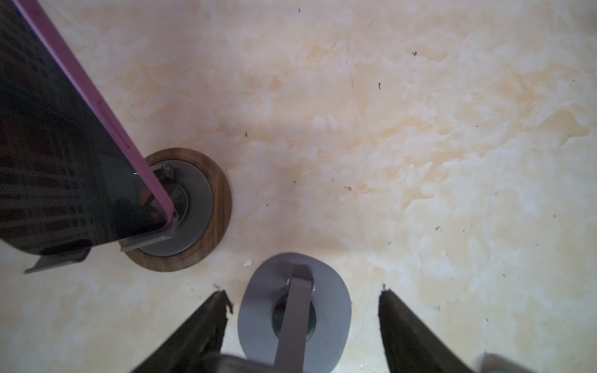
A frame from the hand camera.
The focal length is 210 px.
**distance from the phone stand near (222, 207) to the empty grey stand near (334, 310), in centimetres? Answer in JSON.**
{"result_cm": 11.5}

**depth check: the empty grey stand near (334, 310) beyond pixel (91, 173)? Answer in JSON.**
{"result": true}

**What's the distance to the phone stand near (222, 207) from the camera position, in centimetres? Answer in JSON.**
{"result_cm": 17.0}

**Estimate the depth separation of pixel (367, 26) relative to pixel (206, 171). (Unit: centimetres) Answer in JSON.**
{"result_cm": 3.4}

**What's the camera depth reading for pixel (304, 279), in centimetres? Answer in JSON.**
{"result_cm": 16.1}

**what is distance between pixel (367, 26) and pixel (506, 160)
(Unit: centimetres) Answer in JSON.**
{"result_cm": 17.1}

**Find the distance between pixel (206, 171) and pixel (497, 274). (Unit: centimetres) Answer in JSON.**
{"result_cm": 24.4}

